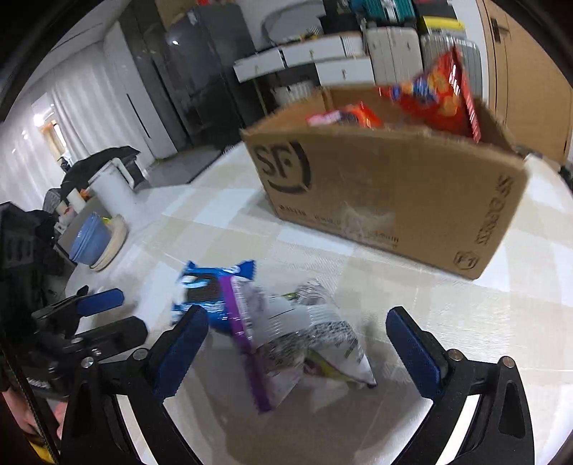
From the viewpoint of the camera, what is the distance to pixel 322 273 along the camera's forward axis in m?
0.176

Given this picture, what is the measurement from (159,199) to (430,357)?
80.0cm

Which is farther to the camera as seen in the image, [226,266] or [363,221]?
[226,266]

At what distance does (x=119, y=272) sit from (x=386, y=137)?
38.8cm

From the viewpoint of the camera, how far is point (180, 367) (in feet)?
0.232

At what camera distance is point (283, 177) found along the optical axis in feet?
0.567

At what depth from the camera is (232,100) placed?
1423mm

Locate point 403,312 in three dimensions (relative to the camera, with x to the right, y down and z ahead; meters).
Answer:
(0.053, 0.032, 0.096)

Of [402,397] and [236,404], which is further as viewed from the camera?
[236,404]

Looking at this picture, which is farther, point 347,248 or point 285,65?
point 285,65

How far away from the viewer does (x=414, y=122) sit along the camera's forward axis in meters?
0.131

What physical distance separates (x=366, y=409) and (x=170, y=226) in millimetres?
335

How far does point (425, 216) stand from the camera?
117 mm

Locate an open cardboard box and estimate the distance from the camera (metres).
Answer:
(394, 200), 0.125 metres

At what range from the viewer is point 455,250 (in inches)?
4.71

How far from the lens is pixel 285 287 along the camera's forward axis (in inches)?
6.95

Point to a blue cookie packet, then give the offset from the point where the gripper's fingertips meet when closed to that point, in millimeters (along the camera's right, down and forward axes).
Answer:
[211, 282], offset (-70, -9, 38)

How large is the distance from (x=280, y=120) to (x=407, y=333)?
0.651ft

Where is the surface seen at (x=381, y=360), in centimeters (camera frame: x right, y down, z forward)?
(5.3, 7.1, 11.9)
